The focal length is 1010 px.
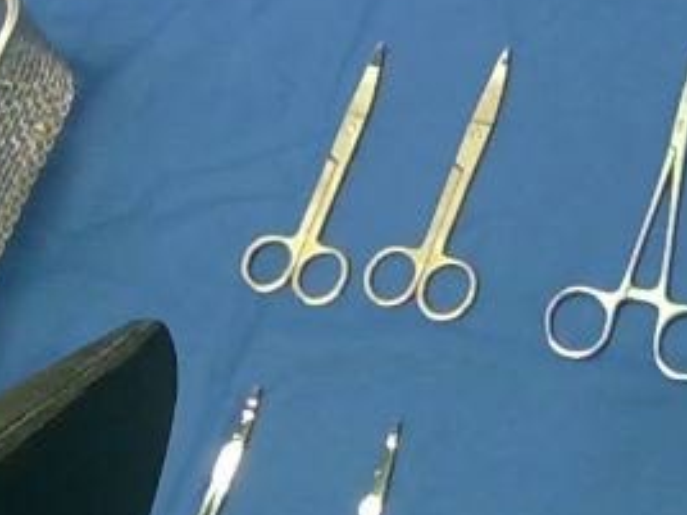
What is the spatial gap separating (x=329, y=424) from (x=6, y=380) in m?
0.164

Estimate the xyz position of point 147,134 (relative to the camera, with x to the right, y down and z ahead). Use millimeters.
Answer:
(-99, -63, 526)

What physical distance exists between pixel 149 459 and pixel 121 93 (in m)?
0.426

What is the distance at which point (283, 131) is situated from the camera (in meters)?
0.497

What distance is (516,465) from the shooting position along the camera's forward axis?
1.285 feet

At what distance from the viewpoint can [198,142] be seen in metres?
0.513

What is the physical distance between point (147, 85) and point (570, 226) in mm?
244

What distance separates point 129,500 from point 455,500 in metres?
0.276

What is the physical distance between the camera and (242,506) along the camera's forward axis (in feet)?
1.392

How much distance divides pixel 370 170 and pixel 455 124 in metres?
0.045

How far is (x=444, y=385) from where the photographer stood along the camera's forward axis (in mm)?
415

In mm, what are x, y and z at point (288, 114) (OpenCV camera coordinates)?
(-26, -71, 501)

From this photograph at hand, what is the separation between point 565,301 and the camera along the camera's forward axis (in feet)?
1.350

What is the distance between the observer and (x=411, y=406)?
1.366 ft

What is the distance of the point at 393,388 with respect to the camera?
42.2 cm

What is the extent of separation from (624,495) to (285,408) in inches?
5.71

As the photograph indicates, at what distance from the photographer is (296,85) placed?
0.506 m

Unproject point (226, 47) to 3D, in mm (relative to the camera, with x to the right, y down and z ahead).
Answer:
(-60, -110, 533)
